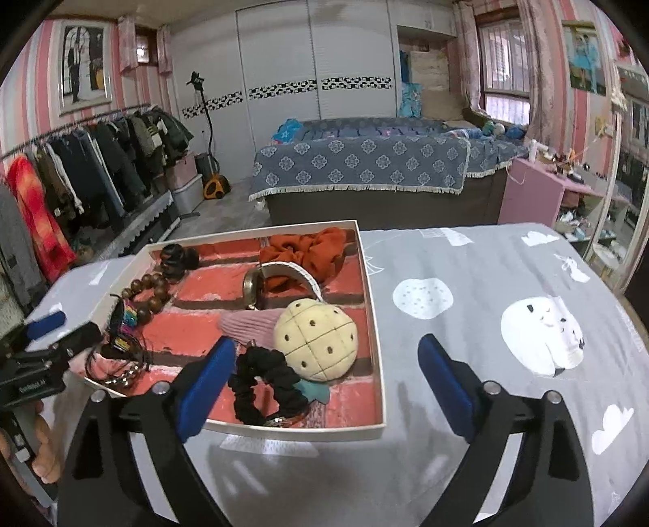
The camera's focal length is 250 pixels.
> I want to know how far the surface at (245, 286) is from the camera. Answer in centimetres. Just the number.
21.1
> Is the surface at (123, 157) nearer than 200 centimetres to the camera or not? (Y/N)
Y.
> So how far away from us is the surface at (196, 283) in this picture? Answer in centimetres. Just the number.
28.7
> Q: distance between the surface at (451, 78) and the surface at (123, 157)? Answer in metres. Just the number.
3.859
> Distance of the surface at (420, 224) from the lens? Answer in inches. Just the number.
61.3
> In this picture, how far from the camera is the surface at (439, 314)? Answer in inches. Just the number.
8.1
